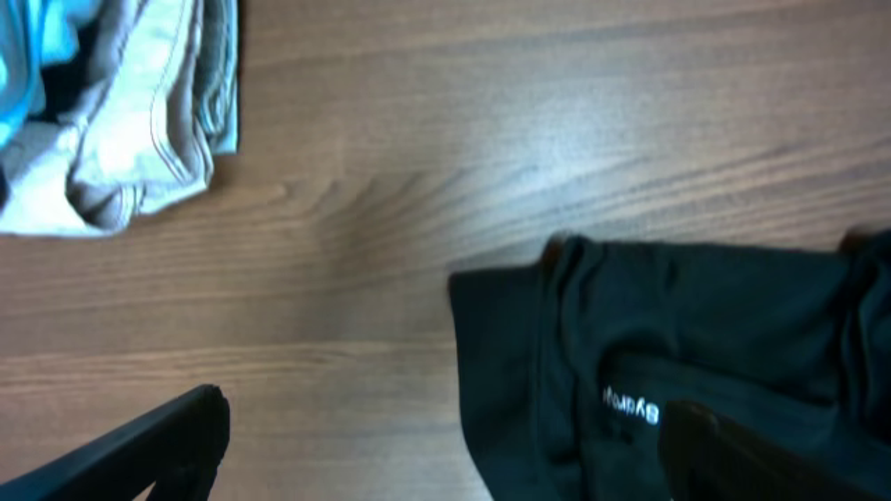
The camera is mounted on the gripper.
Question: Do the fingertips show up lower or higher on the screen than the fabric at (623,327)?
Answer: In the picture, the fingertips appear lower than the fabric at (623,327).

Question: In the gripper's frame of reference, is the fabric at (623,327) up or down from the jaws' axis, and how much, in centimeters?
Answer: Go 10.3cm down.

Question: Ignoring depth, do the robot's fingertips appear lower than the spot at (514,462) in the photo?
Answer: No.

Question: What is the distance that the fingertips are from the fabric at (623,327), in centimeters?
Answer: roughly 23.2cm

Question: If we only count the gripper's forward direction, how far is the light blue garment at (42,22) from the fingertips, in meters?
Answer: Around 0.151m forward.

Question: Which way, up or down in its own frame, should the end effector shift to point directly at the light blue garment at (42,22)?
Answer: The gripper should go up.

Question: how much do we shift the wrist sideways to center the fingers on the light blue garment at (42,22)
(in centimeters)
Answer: My estimate is 17.8cm to the left.

